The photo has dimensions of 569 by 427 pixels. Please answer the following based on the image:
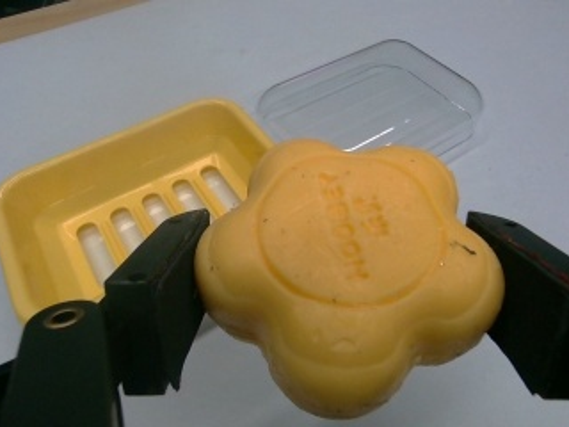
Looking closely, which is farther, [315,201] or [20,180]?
[20,180]

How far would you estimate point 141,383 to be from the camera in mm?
70

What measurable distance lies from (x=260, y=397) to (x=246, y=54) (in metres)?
0.250

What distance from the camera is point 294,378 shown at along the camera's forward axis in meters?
0.063

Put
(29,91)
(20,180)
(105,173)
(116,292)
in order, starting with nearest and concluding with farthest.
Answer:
(116,292) → (20,180) → (105,173) → (29,91)

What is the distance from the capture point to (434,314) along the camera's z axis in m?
0.066

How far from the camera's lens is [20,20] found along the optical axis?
14.13 inches

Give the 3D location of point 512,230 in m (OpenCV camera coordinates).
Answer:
(0.050, 0.004, 0.082)

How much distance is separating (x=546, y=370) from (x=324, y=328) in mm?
42

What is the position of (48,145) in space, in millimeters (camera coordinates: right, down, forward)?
(-150, -44, 250)

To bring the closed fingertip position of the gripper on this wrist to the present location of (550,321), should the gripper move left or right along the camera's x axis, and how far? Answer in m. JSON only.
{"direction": "right", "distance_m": 0.033}

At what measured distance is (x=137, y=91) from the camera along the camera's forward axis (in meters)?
0.280

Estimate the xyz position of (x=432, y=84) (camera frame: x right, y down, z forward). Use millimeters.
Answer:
(109, -95, 278)

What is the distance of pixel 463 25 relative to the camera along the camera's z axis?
32.7 cm

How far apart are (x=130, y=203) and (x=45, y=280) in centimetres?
5.6

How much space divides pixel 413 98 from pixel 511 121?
0.067 meters

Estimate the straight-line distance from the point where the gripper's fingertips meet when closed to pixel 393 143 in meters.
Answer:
0.152

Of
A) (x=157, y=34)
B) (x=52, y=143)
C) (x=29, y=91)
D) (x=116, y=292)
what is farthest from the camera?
(x=157, y=34)

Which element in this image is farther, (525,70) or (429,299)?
(525,70)

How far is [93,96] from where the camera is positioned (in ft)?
0.911

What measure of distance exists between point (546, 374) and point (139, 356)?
0.073 meters

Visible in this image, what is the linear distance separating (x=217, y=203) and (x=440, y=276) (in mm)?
156

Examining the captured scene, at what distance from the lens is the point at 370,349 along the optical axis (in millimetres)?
61

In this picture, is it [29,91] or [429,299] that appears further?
[29,91]

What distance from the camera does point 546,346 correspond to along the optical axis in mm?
67

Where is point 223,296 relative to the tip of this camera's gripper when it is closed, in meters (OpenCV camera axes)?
(-0.025, 0.008, -0.040)

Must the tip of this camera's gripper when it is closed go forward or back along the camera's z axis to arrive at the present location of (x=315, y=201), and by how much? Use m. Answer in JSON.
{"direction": "back", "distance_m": 0.039}
